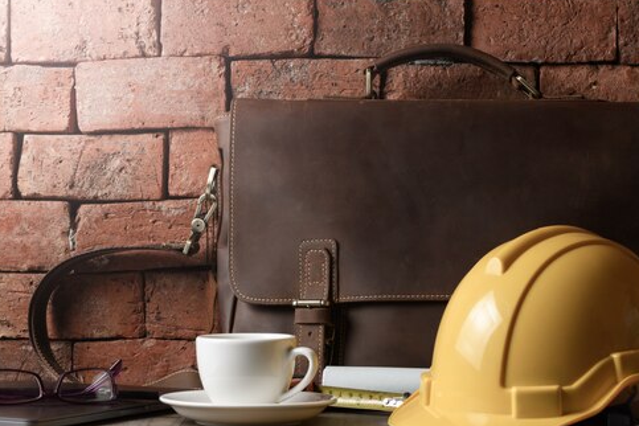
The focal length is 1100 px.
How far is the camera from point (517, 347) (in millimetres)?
1254

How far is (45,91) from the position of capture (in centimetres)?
200

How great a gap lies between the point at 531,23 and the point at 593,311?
2.83 feet

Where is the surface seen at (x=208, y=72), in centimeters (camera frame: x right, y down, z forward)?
(-20, -25, 199)

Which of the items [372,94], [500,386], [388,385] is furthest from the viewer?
[372,94]

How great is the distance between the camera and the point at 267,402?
136 centimetres

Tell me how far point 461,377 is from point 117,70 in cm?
99

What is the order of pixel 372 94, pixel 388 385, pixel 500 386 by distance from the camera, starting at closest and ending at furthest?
pixel 500 386 < pixel 388 385 < pixel 372 94

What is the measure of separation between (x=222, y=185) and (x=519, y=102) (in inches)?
19.3

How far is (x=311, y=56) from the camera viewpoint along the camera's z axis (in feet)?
6.52

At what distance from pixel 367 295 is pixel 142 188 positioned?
52 centimetres

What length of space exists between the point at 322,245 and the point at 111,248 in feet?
1.36

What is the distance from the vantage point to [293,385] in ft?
5.25

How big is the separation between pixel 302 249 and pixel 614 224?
479mm

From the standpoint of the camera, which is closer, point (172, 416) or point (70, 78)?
point (172, 416)

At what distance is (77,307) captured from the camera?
198 centimetres

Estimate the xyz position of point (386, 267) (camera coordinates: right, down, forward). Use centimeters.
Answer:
(10, 8, 170)

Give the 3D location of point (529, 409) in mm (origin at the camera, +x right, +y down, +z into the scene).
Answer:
(234, 219, 1237)

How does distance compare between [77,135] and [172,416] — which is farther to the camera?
[77,135]

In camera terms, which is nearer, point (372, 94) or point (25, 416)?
point (25, 416)

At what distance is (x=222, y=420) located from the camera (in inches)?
51.9

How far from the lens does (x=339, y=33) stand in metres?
1.98

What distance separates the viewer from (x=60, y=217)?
199 cm
